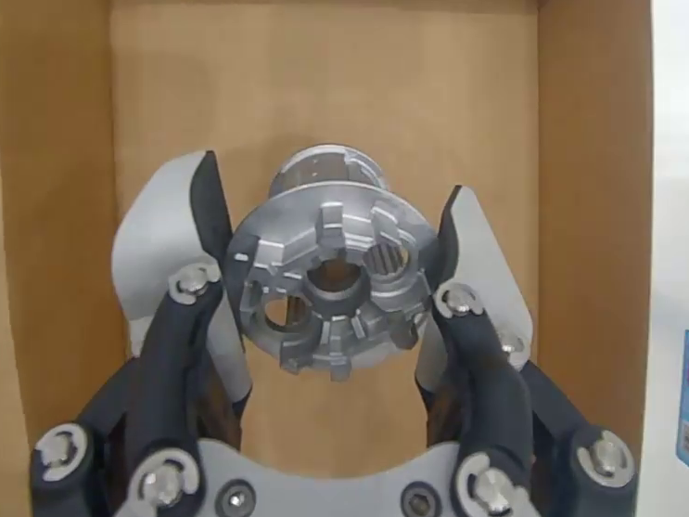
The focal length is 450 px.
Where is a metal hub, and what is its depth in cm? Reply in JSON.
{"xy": [322, 296], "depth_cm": 11.8}
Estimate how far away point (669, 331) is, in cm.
23.8
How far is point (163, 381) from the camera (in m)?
0.077
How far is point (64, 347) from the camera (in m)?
0.154
